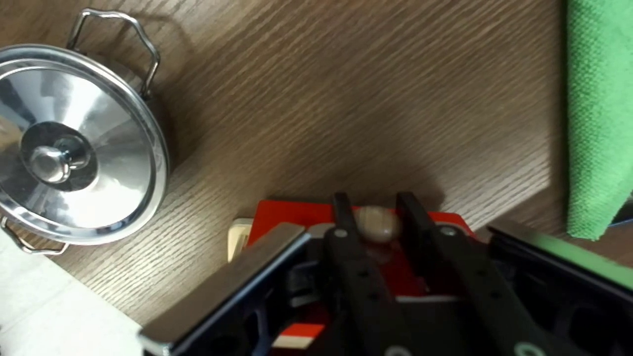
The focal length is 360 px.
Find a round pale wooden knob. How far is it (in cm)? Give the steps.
Position in the image: (379, 225)
Edge pixels: (377, 205), (377, 243)
Span in pixels = 243 − 205 = 38 px
Real span ≈ 1.8 cm
Distance = focal length × real span / span in pixels = 360 × 1.8 / 38 = 17.1 cm
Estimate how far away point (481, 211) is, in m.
0.217
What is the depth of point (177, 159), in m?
0.209
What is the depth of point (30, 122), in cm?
16.7
